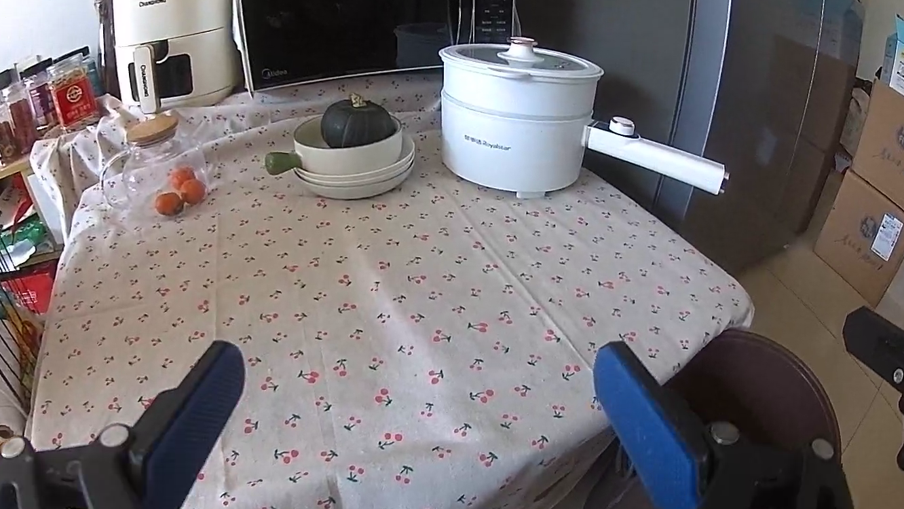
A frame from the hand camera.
If a finger tracing straight across the picture must touch the dark squash seen at [351, 124] before the cream appliance seen at [177, 56], does it start from the left or right?

right

With x increasing rightward, is the step dx from the image centre to the cream appliance seen at [177, 56] positive?

no

